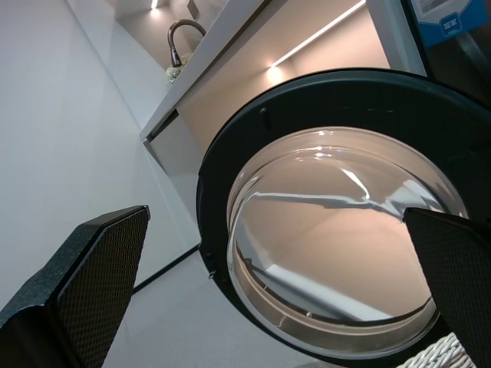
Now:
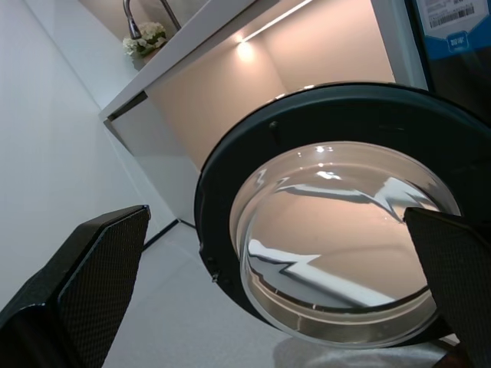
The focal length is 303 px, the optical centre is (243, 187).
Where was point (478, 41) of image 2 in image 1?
[471, 22]
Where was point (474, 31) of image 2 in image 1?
[465, 12]
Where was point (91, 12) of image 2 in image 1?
[141, 46]
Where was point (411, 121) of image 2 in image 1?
[400, 102]
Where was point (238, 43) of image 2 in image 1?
[267, 67]
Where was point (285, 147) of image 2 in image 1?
[276, 134]
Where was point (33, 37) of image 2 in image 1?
[90, 67]
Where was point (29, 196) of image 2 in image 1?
[70, 207]
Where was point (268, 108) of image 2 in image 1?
[262, 96]
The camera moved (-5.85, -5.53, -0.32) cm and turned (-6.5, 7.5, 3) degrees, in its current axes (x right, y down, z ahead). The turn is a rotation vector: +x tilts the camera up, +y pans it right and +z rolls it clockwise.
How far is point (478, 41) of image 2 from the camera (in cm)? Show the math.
Match in image 1: (471, 22)
Lens distortion: small
With the camera's turn undone = (471, 22) rotated by (6.5, -7.5, -3) degrees = (418, -20)
Shift in y = -20 - 41 = -61 px
Pixels from centre = -20 - 187 = -207 px
Depth = (focal length * move down - pixels from centre * move ahead) / shift = (303 * (-5.53) - (-207) * (-0.32)) / (-61) = (-1675.59 - 66.24) / (-61) = -1741.83 / (-61) = 28.6 cm
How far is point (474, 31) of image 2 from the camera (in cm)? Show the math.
Match in image 1: (465, 12)
Lens distortion: small
With the camera's turn undone = (465, 12) rotated by (6.5, -7.5, -3) degrees = (413, -31)
Shift in y = -31 - 31 = -62 px
Pixels from centre = -31 - 187 = -218 px
Depth = (focal length * move down - pixels from centre * move ahead) / shift = (303 * (-5.53) - (-218) * (-0.32)) / (-62) = (-1675.59 - 69.76) / (-62) = -1745.35 / (-62) = 28.2 cm
